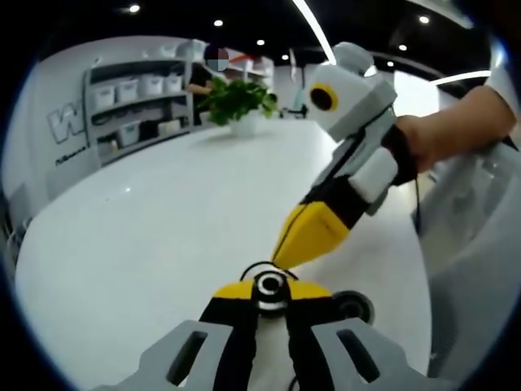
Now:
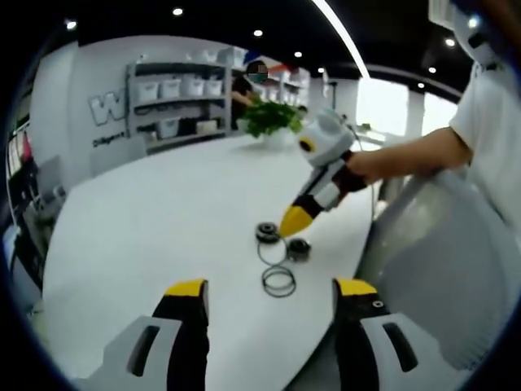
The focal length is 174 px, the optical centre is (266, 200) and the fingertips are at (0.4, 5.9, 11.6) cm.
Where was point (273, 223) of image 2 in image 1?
[275, 268]
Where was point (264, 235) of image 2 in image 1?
[266, 307]
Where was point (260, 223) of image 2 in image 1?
[255, 274]
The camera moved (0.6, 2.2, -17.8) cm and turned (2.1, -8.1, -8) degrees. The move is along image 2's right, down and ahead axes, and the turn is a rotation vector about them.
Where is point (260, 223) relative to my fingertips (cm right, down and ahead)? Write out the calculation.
Same point in image 1: (255, 274)
Lens distortion: small
With the camera's turn undone = (255, 274) rotated by (-2.1, 8.1, 8) degrees = (269, 281)
Disparity in y = 281 - 223 = 58 px
Pixels from centre = 281 - 200 = 81 px
Depth = (focal length * move down - pixels from centre * move ahead) / disparity = (174 * 2.2 - 81 * (-17.8)) / 58 = (382.8 - (-1441.8)) / 58 = 1824.6 / 58 = 31.5 cm
Right of the camera = (x - centre x) * depth / focal length = (260 - 266) * 31.5 / 174 = -1.1 cm
Down from the camera = (y - centre y) * depth / focal length = (223 - 200) * 31.5 / 174 = 4.2 cm
From the fingertips = (right, down, depth) - fingertips = (-1.1, 4.2, 31.5) - (0.4, 5.9, 11.6) = (-1.5, -1.7, 19.9) cm
Is that point where the fingertips would close? no
